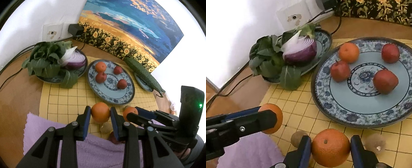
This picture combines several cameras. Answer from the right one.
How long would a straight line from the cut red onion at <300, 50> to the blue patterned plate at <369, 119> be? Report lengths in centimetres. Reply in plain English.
The estimated distance from the blue patterned plate at <369, 119> to the cut red onion at <300, 50> is 15.7 centimetres.
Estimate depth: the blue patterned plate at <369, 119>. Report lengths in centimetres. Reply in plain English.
Along the camera's viewing axis, the blue patterned plate at <369, 119> is 15.8 centimetres out.
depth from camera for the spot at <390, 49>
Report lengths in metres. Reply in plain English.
From where the picture was taken, the spot at <390, 49> is about 0.186 metres away.
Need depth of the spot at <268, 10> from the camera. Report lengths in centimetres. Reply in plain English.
Along the camera's viewing axis, the spot at <268, 10> is 37.7 centimetres out.
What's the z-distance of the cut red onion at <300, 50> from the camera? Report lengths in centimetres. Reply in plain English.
The cut red onion at <300, 50> appears at a camera distance of 24.2 centimetres.
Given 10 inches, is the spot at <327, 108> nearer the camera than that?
Yes.
